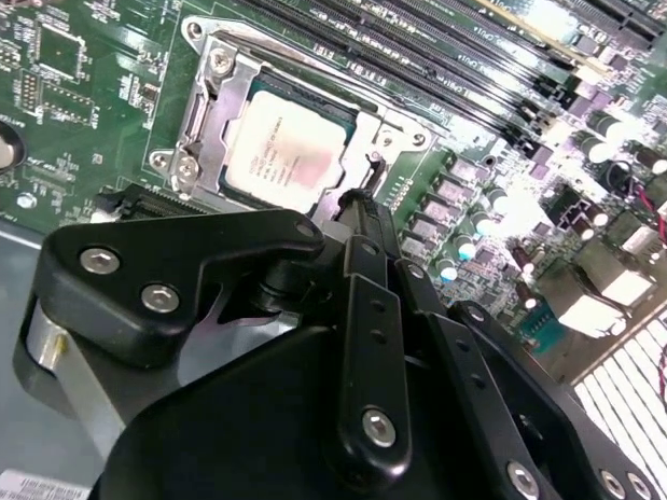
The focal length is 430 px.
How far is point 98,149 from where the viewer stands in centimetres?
18.2

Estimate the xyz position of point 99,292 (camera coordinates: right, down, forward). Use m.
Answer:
(-0.038, 0.007, 0.068)

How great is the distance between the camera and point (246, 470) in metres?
0.058

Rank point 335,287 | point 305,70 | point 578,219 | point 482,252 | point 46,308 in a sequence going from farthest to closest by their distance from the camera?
1. point 482,252
2. point 578,219
3. point 305,70
4. point 335,287
5. point 46,308

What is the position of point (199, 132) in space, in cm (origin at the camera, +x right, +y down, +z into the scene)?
(-5.3, -4.7, 17.0)

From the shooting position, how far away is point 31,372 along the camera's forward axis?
0.262 ft

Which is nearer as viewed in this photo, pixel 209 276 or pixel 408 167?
pixel 209 276

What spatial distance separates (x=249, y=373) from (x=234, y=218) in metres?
0.044

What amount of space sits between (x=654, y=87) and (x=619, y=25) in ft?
0.115

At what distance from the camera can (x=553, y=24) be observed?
0.486ft

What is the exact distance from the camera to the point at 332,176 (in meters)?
0.177

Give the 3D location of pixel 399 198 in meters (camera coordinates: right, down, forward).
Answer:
(0.029, -0.023, 0.190)

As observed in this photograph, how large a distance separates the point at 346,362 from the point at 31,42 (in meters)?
0.174

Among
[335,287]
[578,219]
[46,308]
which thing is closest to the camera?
[46,308]

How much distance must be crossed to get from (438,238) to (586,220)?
63 mm

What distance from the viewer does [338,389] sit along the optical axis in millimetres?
69

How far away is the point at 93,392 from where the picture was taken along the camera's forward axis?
68 mm

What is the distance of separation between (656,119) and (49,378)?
0.216 meters

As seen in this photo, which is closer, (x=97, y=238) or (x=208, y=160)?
(x=97, y=238)

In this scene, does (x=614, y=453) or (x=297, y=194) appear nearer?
(x=614, y=453)

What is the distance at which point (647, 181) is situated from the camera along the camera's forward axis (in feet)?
0.596

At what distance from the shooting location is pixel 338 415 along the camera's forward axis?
64mm

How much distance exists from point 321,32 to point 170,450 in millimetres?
143
